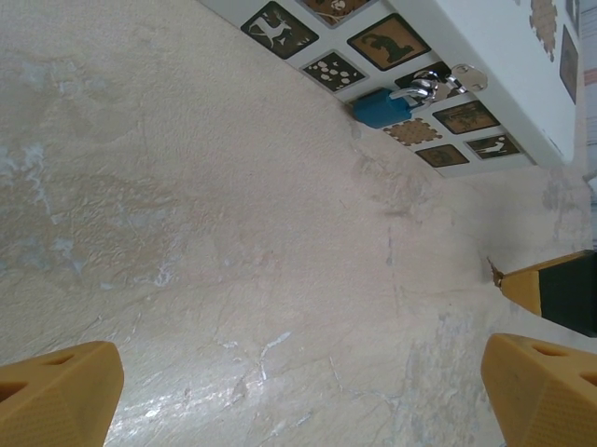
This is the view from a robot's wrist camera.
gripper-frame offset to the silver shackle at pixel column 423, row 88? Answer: 6.4 cm to the right / 5.2 cm up / 12.8 cm forward
